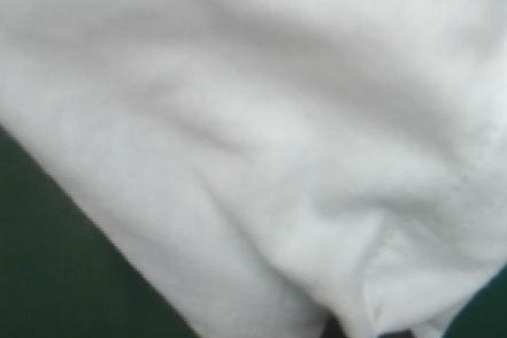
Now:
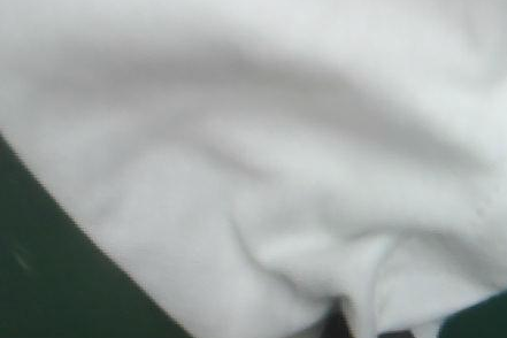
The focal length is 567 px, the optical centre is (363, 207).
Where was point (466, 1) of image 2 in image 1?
out of view
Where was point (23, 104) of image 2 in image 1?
out of view
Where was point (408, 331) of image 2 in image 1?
on the gripper
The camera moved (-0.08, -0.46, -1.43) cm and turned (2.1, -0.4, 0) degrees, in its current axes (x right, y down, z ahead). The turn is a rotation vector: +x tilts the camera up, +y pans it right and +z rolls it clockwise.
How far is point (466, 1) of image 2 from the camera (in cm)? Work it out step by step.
Match in image 1: out of view, so can't triangulate
Depth ~ 9.2 cm
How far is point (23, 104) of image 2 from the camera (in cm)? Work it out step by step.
Match in image 1: out of view, so can't triangulate
Depth ~ 9.6 cm
